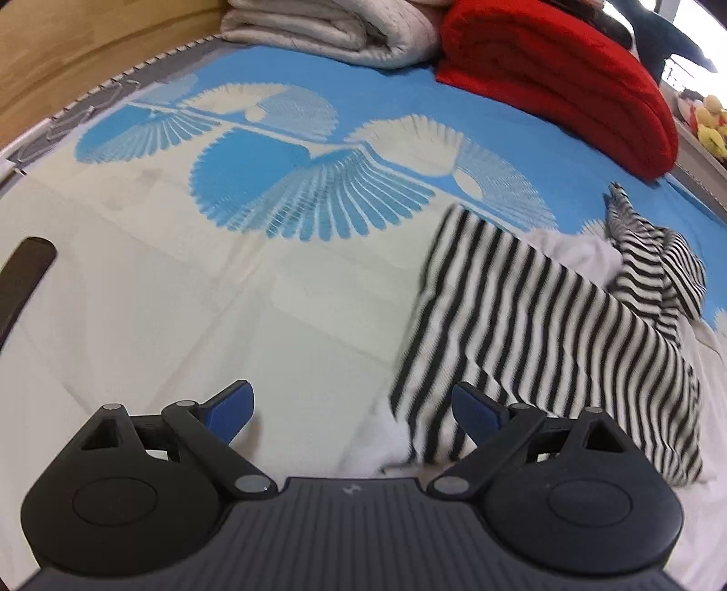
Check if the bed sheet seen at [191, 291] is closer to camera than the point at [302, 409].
Nope
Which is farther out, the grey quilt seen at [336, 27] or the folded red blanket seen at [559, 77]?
The grey quilt
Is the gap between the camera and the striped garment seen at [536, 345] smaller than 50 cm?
Yep
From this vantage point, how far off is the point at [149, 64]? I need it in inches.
20.8 in
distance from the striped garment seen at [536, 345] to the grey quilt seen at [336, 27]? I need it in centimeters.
70.3 cm
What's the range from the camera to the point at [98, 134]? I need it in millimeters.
358 mm
